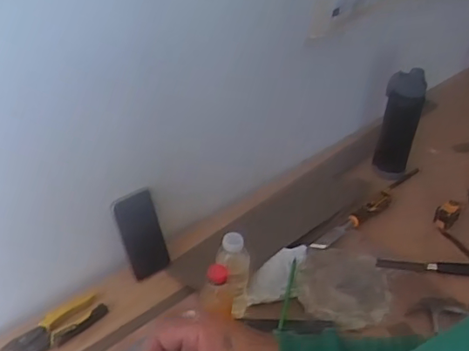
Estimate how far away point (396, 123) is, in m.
1.21
